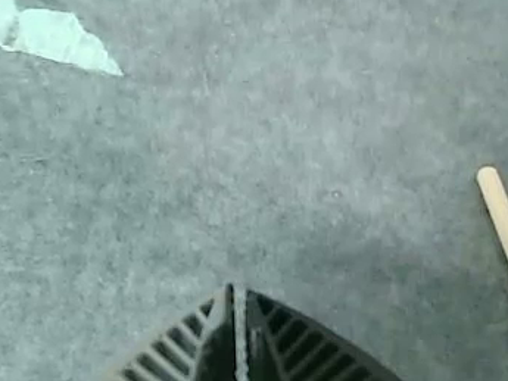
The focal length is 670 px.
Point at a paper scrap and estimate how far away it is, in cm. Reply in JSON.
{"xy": [39, 28], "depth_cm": 15.8}
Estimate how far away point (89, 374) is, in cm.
14.8
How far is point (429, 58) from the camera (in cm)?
16.3
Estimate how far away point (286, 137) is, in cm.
15.8
